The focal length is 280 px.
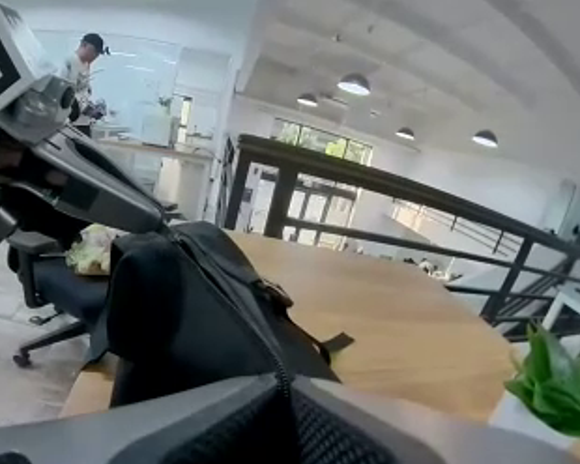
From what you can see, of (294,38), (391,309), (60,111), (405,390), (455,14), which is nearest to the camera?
(60,111)

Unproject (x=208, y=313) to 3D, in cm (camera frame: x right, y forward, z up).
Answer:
(-5.1, 16.9, -5.1)

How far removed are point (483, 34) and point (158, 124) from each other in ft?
15.11

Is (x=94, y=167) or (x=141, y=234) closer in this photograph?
(x=94, y=167)

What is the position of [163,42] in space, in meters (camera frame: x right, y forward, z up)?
(-2.108, 4.026, 3.226)

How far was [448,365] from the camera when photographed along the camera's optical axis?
413mm

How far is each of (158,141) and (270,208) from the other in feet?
6.72

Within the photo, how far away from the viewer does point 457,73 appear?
172.05 inches

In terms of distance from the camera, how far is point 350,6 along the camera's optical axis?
11.783ft

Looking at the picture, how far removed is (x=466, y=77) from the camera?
4.38m

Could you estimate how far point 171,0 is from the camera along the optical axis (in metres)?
3.72

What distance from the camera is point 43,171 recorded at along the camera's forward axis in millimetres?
139

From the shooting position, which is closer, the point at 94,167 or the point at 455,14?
the point at 94,167

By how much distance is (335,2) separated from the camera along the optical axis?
3580 millimetres

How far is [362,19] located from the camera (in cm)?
381.7

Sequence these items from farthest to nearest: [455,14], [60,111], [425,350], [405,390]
[455,14]
[425,350]
[405,390]
[60,111]

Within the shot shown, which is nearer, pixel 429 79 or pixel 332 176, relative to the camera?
pixel 332 176

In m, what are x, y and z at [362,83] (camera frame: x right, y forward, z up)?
(1.127, 4.077, 2.326)

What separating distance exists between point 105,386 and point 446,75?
613.9cm

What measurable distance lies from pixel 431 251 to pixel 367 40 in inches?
183.41

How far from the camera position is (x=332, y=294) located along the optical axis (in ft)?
1.85

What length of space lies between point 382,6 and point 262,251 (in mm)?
4576

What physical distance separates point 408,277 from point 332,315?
1.290ft
